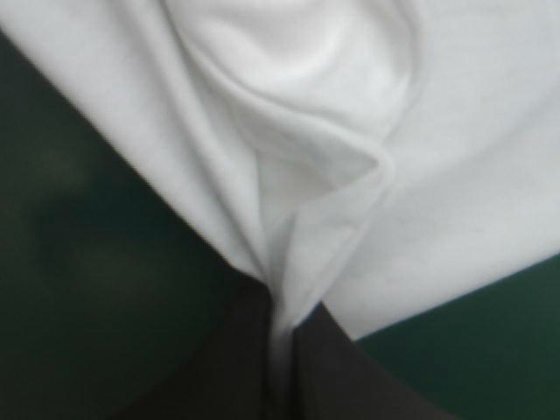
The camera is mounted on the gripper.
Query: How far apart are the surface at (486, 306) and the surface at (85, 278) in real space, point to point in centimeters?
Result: 10.9cm
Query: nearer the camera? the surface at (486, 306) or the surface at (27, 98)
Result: the surface at (27, 98)
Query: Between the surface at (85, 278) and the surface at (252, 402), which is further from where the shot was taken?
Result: the surface at (85, 278)
